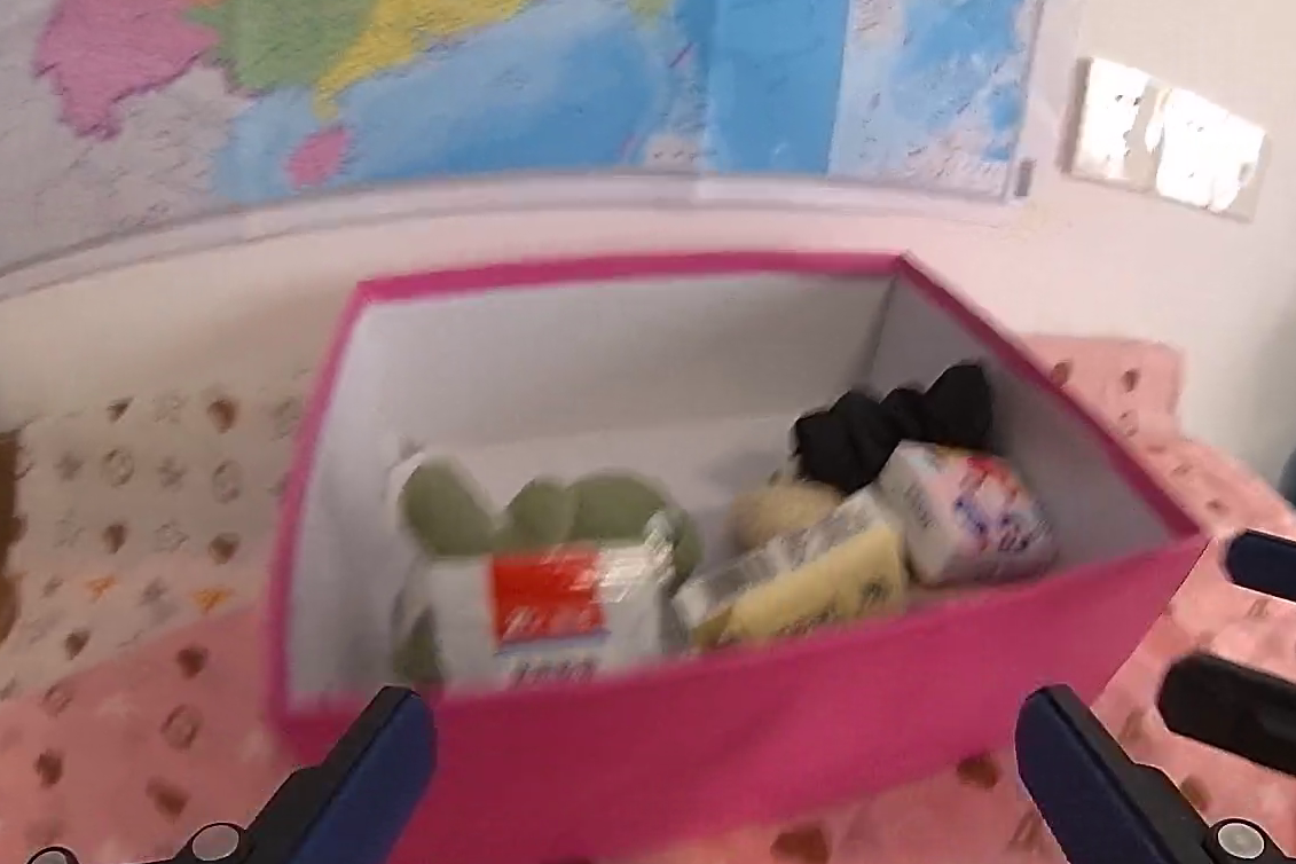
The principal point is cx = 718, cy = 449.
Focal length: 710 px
Identify the red label and give its position relative to the camera as x, y, z in mm, using the axes x right, y down, z forward.
(-56, 35, 217)

